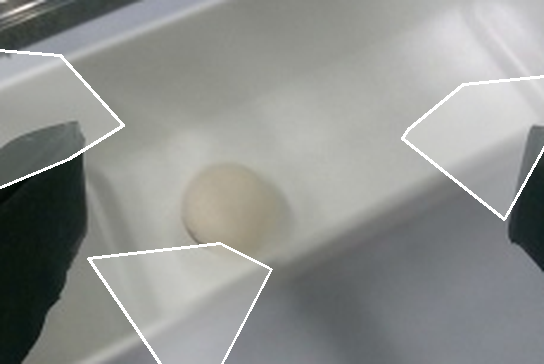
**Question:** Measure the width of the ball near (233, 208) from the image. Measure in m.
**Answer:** 0.051 metres

